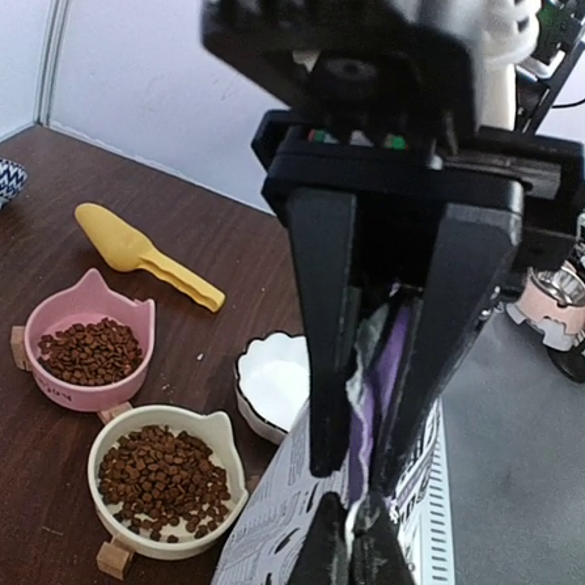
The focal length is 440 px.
How far must the end effector move forward until its tips are level with the pink bowl at pixel (87, 302)? Use a full sentence.
Answer:
The forward distance from the fingertips along the gripper's axis to the pink bowl at pixel (87, 302) is 0.291 metres.
How far do I shift left or right to line up with the pink bowl at pixel (87, 302)? Use a full sentence.
Answer:
The horizontal offset in the image from the tool tip to the pink bowl at pixel (87, 302) is 0.271 metres to the left.
